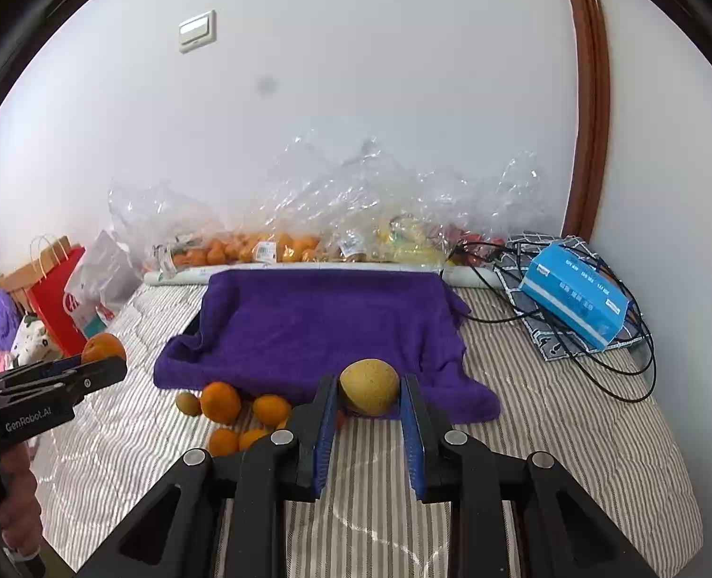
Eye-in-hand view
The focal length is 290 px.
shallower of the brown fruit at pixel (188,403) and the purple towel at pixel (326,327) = the brown fruit
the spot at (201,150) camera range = 50.0 cm
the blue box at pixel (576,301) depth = 29.3 cm
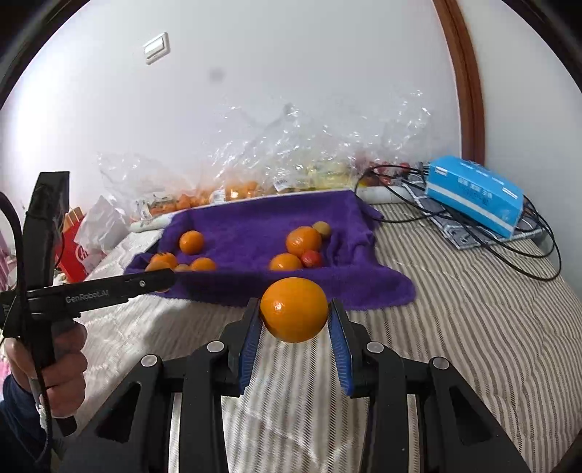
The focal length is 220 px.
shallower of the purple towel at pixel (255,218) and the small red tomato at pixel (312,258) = the small red tomato
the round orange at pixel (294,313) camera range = 10.3 cm
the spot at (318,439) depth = 10.6 cm
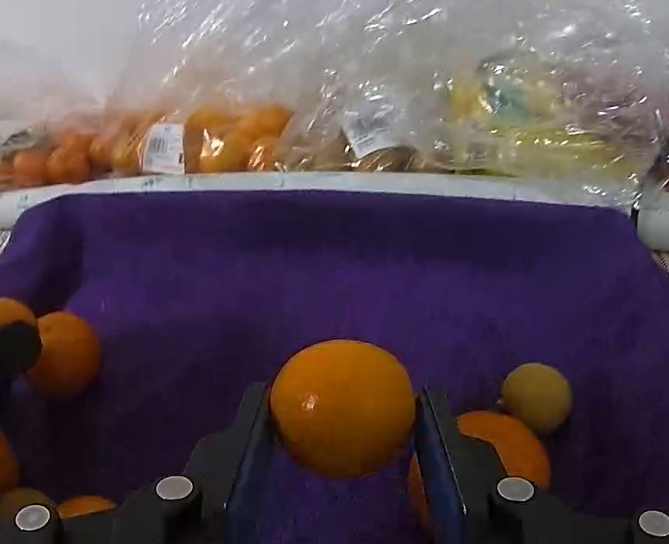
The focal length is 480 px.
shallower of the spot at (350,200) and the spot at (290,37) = the spot at (350,200)
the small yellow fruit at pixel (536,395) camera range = 14.6 cm
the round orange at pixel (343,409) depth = 10.2 cm
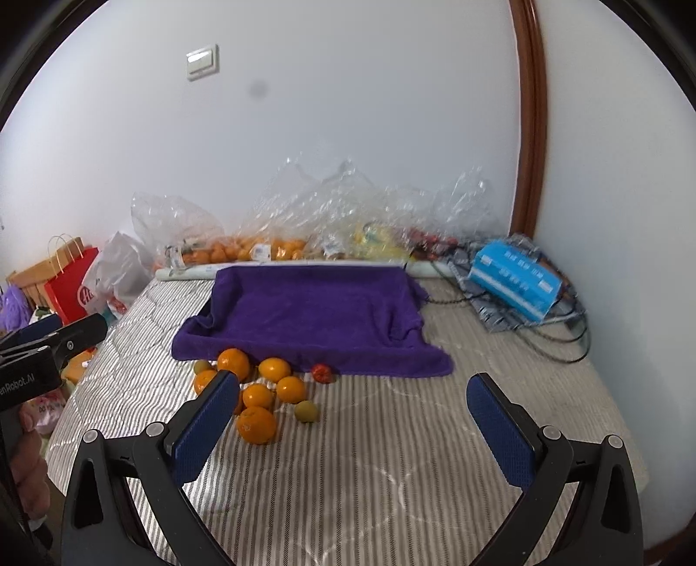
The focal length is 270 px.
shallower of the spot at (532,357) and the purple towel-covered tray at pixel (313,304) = the spot at (532,357)
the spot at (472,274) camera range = 44.0 cm
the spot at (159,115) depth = 43.4 cm
